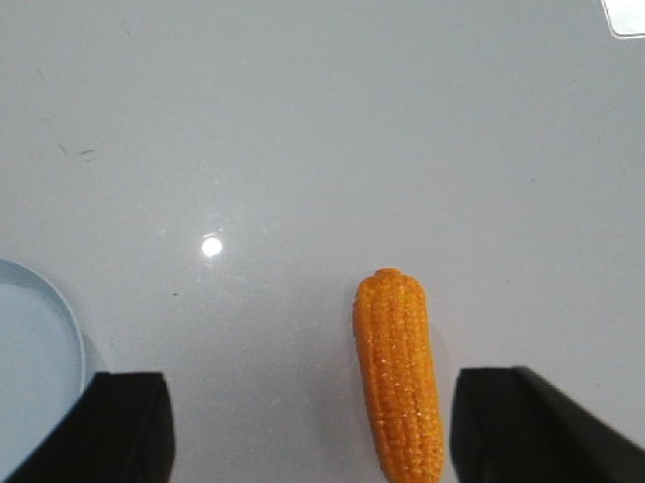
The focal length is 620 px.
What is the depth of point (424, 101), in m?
0.506
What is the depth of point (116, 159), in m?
0.514
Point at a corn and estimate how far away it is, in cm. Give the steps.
Location: (391, 319)
Opposite edges: (364, 393), (435, 384)
Size in the image = sqrt((435 - 364)^2 + (393 - 384)^2) = 72 px
True size: about 4.2 cm
Distance from the camera = focal length * true size / size in the image = 620 * 4.2 / 72 = 36.2 cm
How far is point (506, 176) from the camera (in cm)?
46.3
